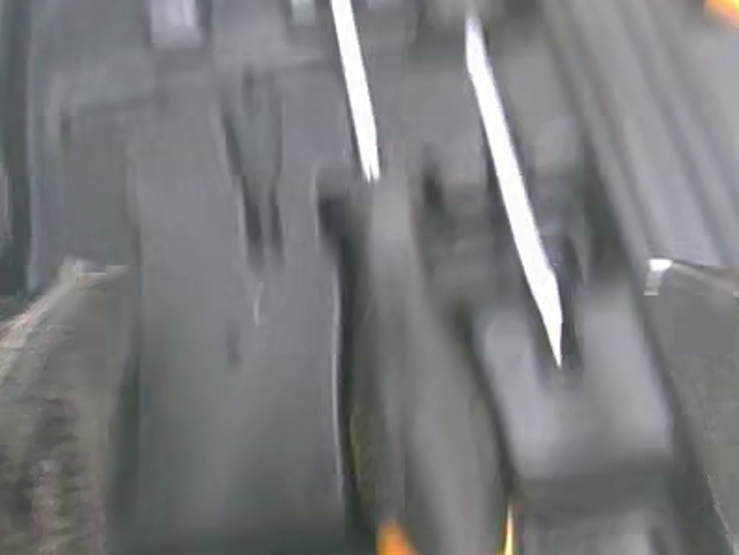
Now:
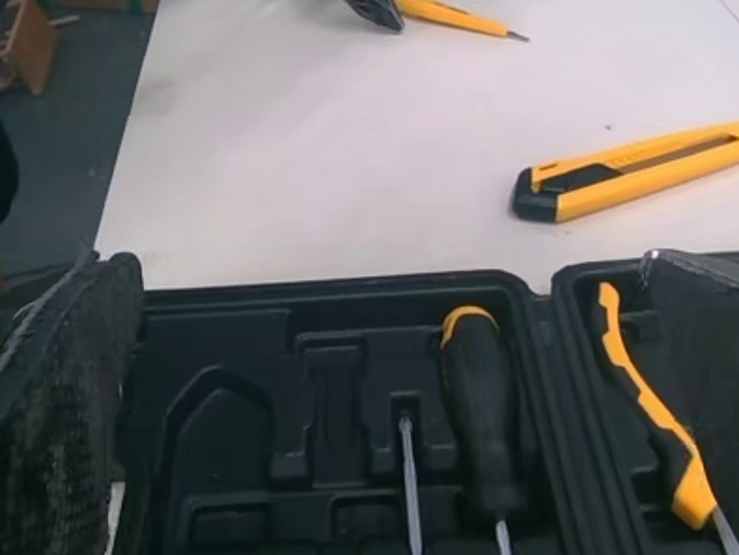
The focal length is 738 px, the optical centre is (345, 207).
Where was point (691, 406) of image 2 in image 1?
on the gripper
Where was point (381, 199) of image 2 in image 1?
out of view
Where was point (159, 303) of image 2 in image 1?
out of view
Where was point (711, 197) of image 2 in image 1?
out of view
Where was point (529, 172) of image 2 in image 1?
out of view
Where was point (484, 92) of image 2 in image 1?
out of view
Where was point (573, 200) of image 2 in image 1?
out of view
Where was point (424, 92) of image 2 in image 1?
out of view
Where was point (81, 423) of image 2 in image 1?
on the gripper
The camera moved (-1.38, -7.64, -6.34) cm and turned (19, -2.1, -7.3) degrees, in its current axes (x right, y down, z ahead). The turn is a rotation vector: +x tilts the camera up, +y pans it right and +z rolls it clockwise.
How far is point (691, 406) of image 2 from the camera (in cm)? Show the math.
Match in image 1: it moves with the camera, so can't triangulate
Estimated depth ≈ 9.0 cm
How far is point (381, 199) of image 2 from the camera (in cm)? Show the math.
Match in image 1: out of view, so can't triangulate
Estimated depth ≈ 37.3 cm
